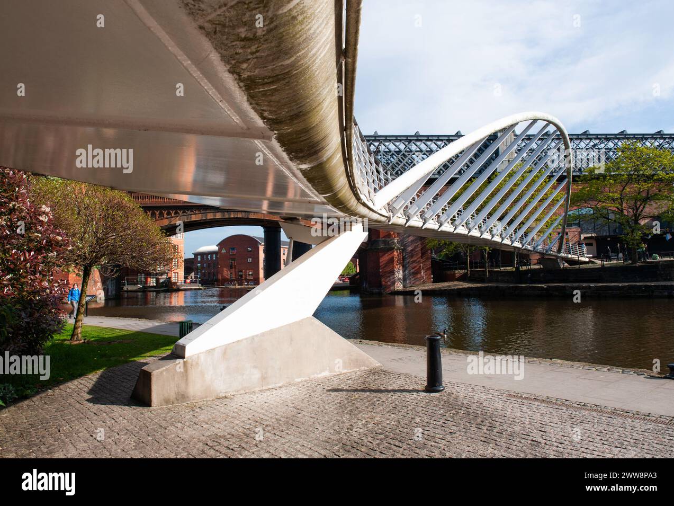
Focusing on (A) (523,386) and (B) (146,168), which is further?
(A) (523,386)

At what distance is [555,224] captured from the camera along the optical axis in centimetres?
4001

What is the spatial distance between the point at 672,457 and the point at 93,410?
6.69 m

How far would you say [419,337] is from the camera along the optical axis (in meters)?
15.0

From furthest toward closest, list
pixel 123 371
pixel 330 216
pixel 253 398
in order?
pixel 330 216 → pixel 123 371 → pixel 253 398

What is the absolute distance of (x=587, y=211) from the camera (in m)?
48.7

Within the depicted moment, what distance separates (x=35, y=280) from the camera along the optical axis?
7.21m

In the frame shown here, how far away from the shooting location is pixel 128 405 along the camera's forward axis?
5813mm

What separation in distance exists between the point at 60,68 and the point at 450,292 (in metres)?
35.6

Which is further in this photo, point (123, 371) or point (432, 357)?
point (123, 371)

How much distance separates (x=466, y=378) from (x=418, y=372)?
0.92 metres

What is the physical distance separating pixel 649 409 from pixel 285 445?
4855 mm

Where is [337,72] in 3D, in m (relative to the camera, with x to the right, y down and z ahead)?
(0.00, -1.28, 3.04)

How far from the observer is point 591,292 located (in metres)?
28.1

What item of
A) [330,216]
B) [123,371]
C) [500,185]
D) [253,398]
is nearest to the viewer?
[253,398]

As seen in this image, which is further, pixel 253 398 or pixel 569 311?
pixel 569 311

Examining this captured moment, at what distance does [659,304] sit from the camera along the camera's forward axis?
2267 cm

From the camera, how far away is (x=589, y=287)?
28.3 m

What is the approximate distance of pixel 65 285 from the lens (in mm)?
8162

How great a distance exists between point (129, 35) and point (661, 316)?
72.4 ft

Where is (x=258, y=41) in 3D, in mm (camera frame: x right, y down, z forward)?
(-360, -971, 1959)

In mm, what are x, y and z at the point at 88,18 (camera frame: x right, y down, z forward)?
(-1175, -1108, 2018)

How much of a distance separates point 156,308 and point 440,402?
28.1 metres
